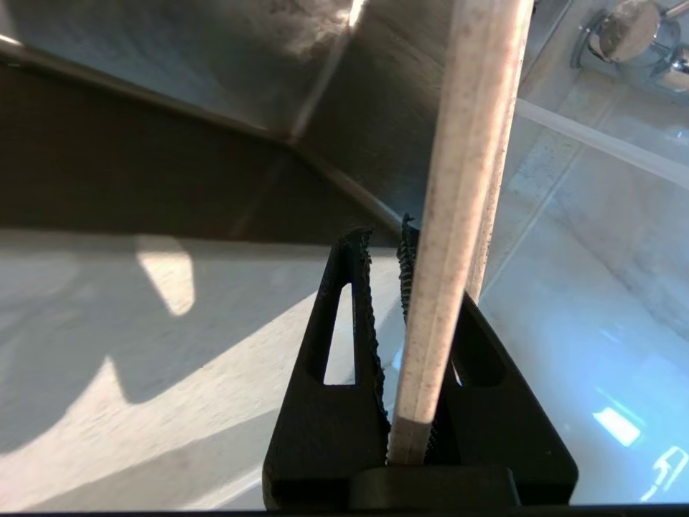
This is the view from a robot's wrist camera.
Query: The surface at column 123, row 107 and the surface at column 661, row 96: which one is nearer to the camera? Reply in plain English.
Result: Going with the surface at column 123, row 107.
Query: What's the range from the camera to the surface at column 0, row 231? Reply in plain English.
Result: That's 0.154 m.
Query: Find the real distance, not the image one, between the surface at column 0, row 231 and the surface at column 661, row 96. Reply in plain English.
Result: approx 0.492 m
